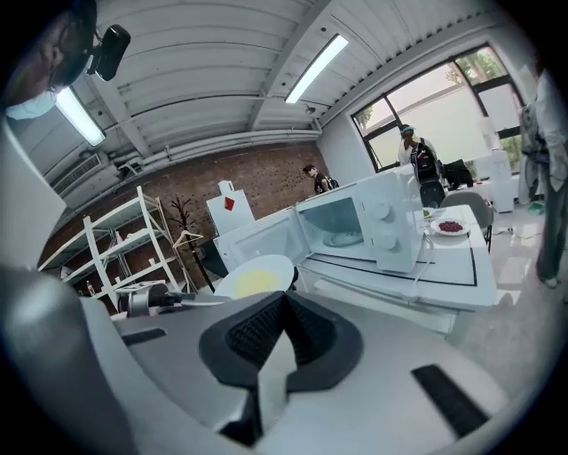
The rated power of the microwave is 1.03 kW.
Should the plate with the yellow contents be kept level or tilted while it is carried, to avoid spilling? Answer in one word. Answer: Level
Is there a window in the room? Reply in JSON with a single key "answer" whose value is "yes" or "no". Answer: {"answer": "yes"}
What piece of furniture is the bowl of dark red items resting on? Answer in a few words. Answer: On the white table
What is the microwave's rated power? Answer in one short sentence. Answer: The microwave's rated power is 1.03 kW.
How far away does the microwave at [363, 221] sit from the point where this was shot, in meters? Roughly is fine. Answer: 0.3
